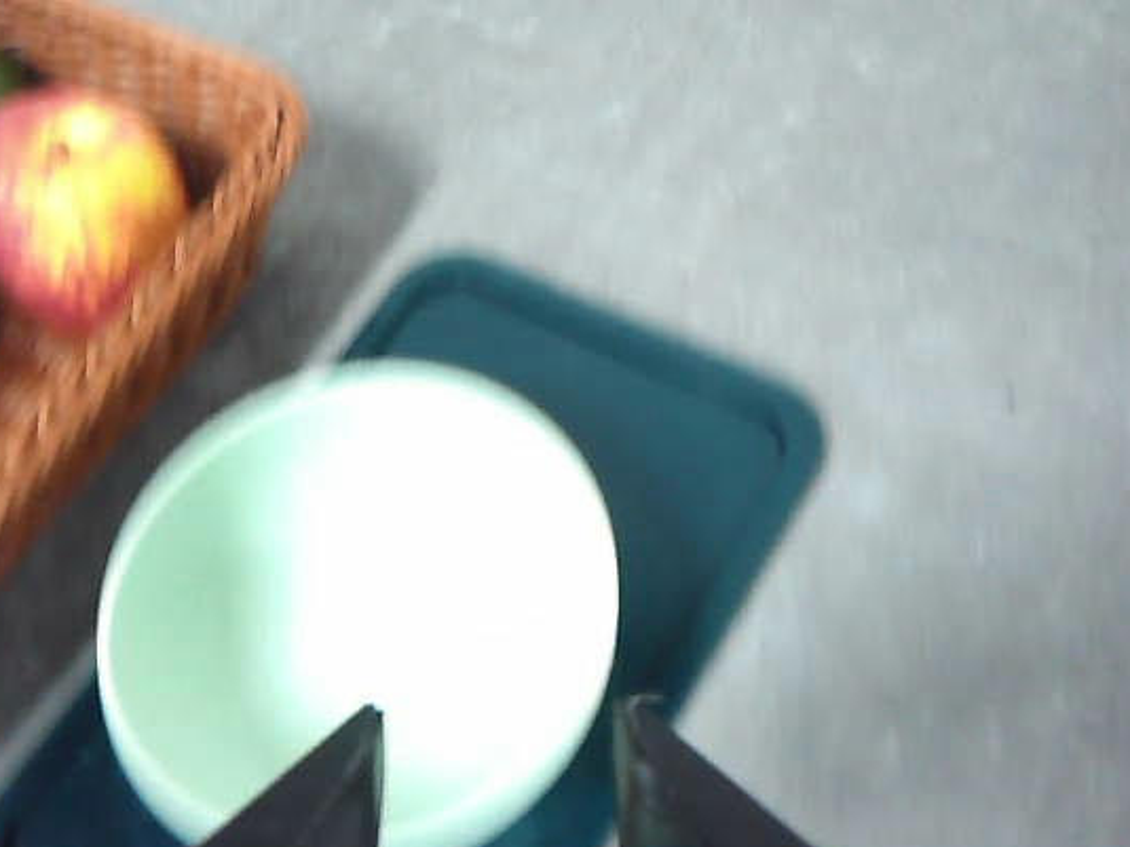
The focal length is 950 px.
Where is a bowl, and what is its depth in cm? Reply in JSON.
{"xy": [381, 533], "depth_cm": 28.5}
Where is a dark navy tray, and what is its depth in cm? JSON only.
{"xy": [700, 448], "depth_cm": 30.6}
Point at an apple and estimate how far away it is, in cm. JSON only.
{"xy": [77, 195], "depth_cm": 29.4}
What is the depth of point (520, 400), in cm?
32.2
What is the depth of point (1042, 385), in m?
0.305
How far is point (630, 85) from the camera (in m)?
0.376
